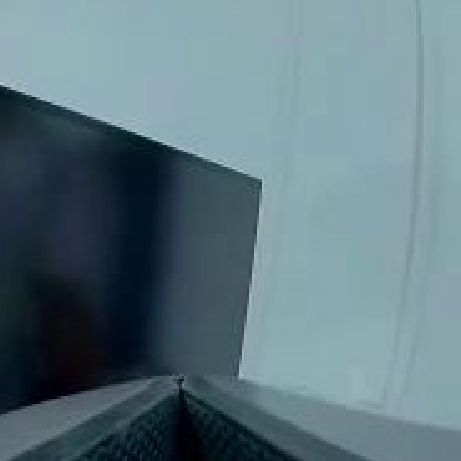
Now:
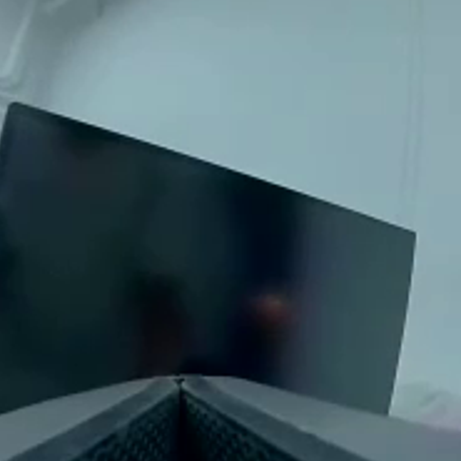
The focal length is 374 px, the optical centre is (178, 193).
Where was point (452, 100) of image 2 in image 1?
[337, 40]
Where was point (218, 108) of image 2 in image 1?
[78, 61]
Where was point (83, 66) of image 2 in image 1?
out of view
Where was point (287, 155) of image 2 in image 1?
[149, 110]
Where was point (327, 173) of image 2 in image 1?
[192, 128]
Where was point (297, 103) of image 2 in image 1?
[162, 50]
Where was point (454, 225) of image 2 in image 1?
[339, 185]
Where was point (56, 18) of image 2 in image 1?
out of view
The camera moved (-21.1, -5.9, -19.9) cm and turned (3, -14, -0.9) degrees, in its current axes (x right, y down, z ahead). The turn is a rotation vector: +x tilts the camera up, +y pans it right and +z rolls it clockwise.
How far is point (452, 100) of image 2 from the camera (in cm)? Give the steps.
In image 1: (337, 40)
Lens distortion: too large to triangulate
Depth ≈ 96.1 cm
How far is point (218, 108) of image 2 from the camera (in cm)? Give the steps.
In image 1: (78, 61)
Lens distortion: too large to triangulate
Depth ≈ 169.2 cm
